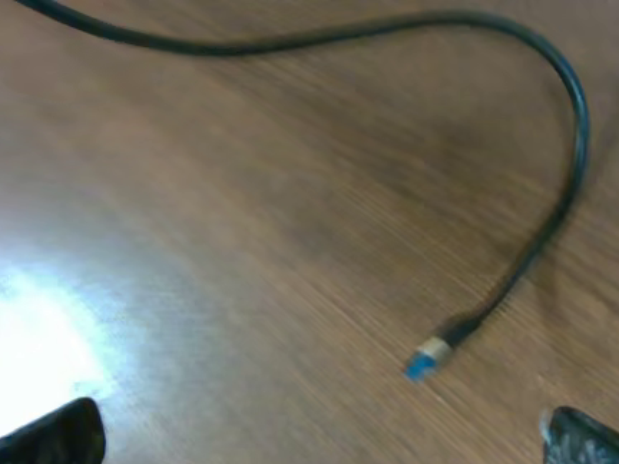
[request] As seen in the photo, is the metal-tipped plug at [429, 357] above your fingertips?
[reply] Yes
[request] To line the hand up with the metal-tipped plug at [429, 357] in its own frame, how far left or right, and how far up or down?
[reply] 4.3 cm right, 5.3 cm down
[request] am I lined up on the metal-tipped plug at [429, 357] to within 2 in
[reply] No
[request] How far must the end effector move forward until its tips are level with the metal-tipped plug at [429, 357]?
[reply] 9.4 cm
